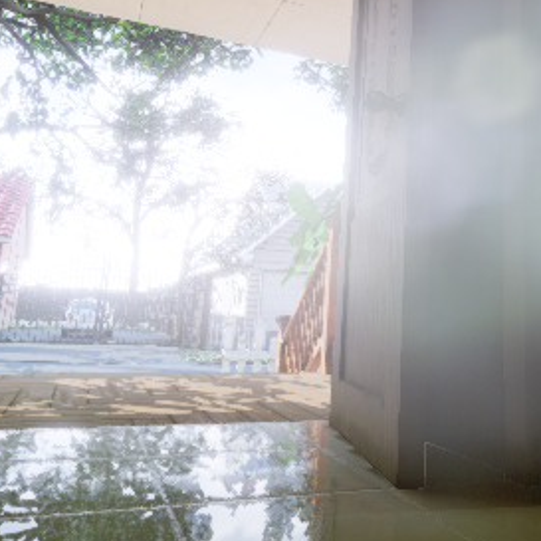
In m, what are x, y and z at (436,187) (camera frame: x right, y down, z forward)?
(0.61, -0.31, 2.22)

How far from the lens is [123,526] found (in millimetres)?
1351

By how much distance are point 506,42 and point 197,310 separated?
2393cm

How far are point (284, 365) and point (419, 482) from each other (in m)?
4.14

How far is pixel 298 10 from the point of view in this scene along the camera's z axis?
16.1 ft

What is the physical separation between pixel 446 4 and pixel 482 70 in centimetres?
43

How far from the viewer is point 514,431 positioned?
5.48 feet

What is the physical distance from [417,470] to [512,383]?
35cm

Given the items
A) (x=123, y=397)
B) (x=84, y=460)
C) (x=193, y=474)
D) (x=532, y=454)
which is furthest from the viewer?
(x=123, y=397)

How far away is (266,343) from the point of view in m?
24.7

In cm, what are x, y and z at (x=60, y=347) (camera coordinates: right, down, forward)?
(-633, 218, 2214)

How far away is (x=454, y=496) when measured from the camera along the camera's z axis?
1533 mm

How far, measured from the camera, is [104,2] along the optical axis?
5188 mm

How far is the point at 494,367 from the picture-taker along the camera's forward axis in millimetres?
1831

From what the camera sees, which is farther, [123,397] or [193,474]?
[123,397]

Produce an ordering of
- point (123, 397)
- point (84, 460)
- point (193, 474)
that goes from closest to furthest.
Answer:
1. point (193, 474)
2. point (84, 460)
3. point (123, 397)

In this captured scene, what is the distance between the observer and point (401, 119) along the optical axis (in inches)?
68.1

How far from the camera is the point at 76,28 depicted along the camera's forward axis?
790 inches

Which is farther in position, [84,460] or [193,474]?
[84,460]

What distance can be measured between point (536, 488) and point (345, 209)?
124cm

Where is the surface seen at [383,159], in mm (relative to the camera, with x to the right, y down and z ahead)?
(380, -374, 2045)

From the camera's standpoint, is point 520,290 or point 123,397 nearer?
point 520,290

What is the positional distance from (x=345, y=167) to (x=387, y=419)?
115cm
